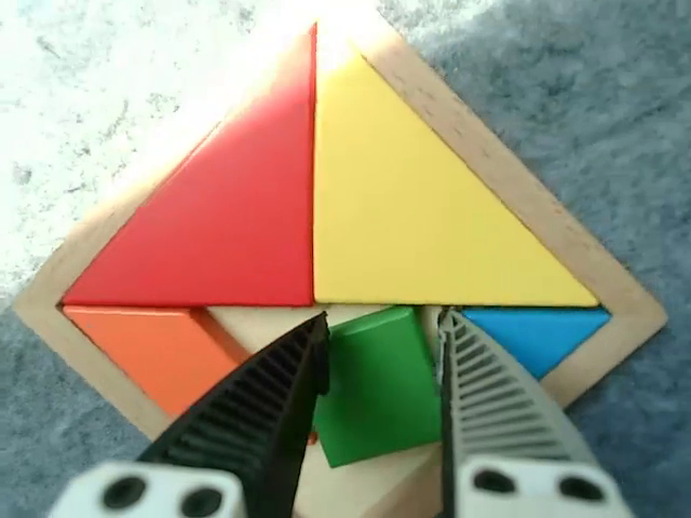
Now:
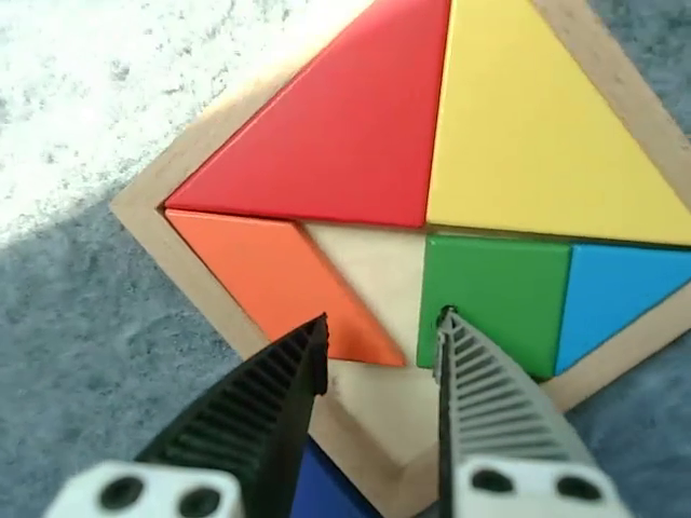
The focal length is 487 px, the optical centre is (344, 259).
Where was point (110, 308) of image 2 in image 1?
[42, 404]
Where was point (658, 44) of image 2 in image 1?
[540, 112]
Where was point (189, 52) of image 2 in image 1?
[88, 152]
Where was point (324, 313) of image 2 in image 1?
hidden
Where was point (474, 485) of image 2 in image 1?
on the gripper
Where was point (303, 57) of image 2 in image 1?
[195, 156]
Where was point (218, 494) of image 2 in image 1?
on the gripper
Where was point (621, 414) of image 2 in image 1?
hidden
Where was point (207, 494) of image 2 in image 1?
on the gripper
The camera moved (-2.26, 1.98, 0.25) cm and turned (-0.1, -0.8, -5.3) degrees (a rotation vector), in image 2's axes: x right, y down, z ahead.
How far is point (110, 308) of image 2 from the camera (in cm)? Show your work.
In image 1: (42, 404)
Lens distortion: small
Without the rotation = (42, 404) rotated by (0.1, 0.8, 5.3) degrees = (40, 374)
Parallax in x = 40 - 110 = -70 px
Pixels from centre = 40 - 344 = -304 px
Depth = (focal length × move right - pixels from centre × move ahead) / parallax = (487 × (-2.26) - (-304) × 0.25) / (-70) = (-1100.62 - (-76)) / (-70) = -1024.62 / (-70) = 14.6 cm
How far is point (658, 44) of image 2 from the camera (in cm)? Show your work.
In image 1: (540, 112)
Lens distortion: small
Without the rotation = (540, 112) rotated by (0.1, 0.8, 5.3) degrees = (561, 129)
Parallax in x = 561 - 658 = -97 px
Pixels from centre = 561 - 344 = 217 px
Depth = (focal length × move right - pixels from centre × move ahead) / parallax = (487 × (-2.26) - 217 × 0.25) / (-97) = (-1100.62 - 54.25) / (-97) = -1154.87 / (-97) = 11.9 cm
